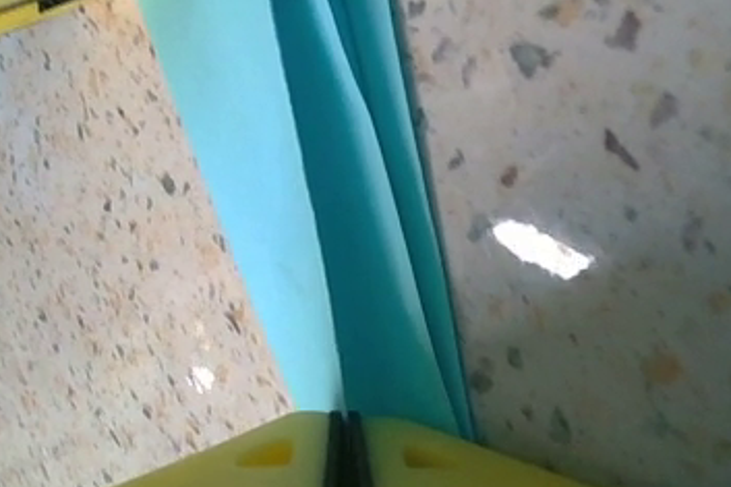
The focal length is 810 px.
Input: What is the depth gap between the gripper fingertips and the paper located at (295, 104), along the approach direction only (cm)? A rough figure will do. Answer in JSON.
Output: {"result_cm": 2}
